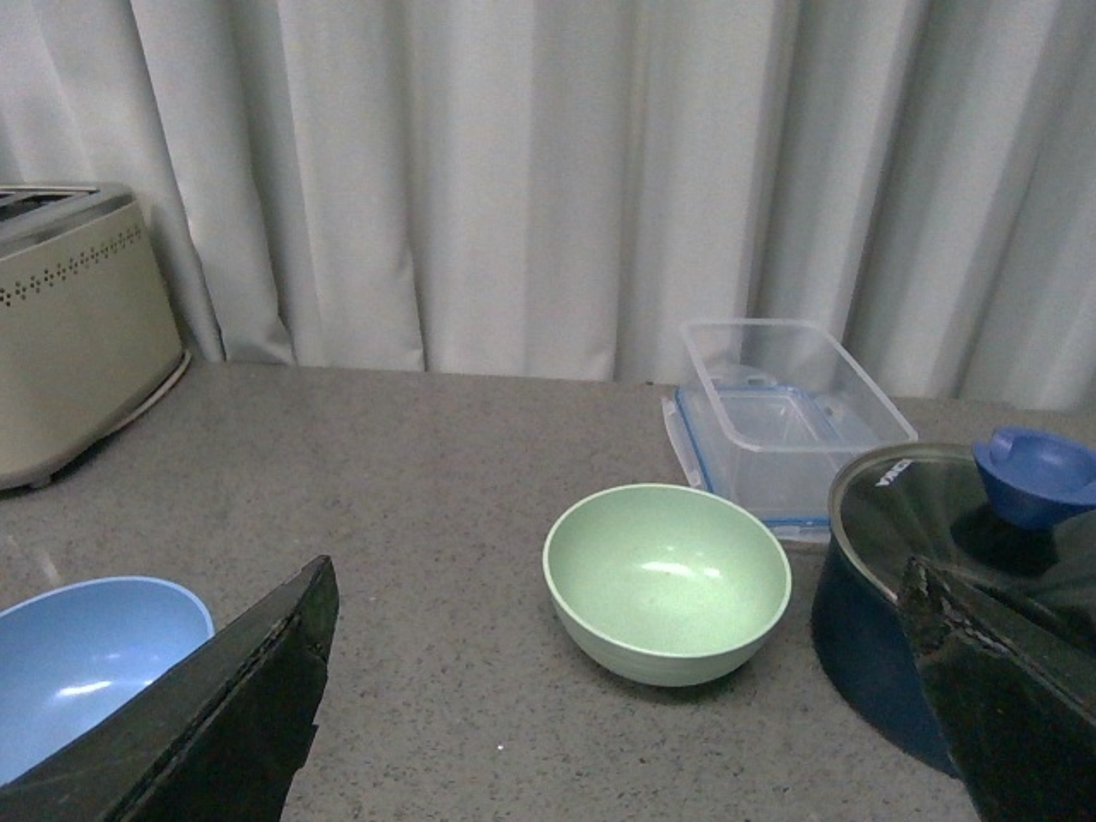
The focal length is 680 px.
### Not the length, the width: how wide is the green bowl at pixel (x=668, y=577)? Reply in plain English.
About 13.0 cm, judging by the image.

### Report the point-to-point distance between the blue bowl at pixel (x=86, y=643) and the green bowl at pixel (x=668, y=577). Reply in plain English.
33.2 cm

